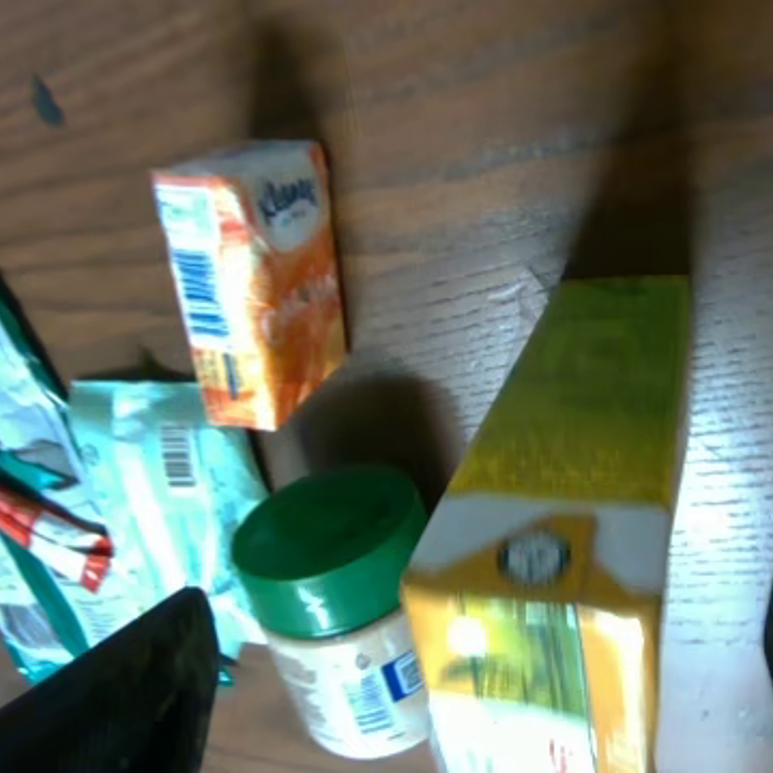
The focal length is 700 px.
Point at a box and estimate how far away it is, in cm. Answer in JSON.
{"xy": [535, 578], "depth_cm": 10.0}
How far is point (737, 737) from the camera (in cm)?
27.7
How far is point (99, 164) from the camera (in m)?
0.237
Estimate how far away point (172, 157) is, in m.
0.229
